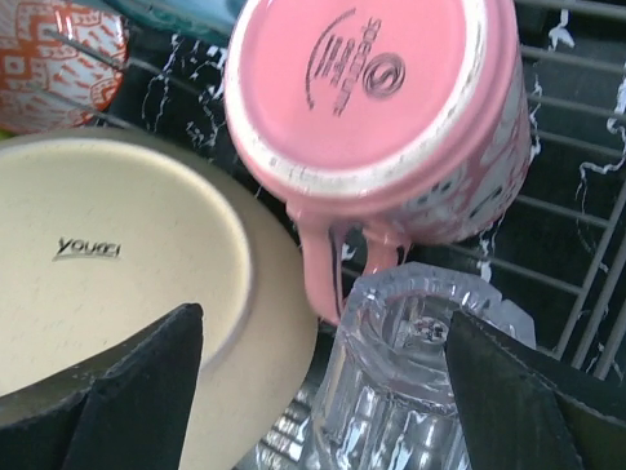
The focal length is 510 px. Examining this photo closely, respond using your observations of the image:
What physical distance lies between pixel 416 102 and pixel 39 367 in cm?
14.8

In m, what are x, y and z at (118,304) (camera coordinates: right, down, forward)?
(-0.075, 0.027, 0.194)

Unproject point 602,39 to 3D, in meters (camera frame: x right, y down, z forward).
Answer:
(0.139, -0.094, 0.241)

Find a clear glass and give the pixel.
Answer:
(417, 416)

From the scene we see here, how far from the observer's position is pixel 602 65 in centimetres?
23.7

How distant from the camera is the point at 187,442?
0.179m

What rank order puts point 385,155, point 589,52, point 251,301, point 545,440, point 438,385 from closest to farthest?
point 545,440, point 385,155, point 438,385, point 251,301, point 589,52

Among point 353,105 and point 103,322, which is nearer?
point 353,105

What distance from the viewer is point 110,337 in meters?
0.185

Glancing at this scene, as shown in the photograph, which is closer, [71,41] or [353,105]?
[353,105]

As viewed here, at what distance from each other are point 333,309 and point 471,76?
101mm

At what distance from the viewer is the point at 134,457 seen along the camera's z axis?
0.097m

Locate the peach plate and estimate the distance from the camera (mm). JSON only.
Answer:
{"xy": [75, 287], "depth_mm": 194}

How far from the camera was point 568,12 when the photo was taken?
9.76 inches

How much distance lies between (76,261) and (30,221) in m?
0.027

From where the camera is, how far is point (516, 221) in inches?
9.68

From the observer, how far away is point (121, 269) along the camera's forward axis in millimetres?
205

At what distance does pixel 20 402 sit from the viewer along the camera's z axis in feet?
0.262
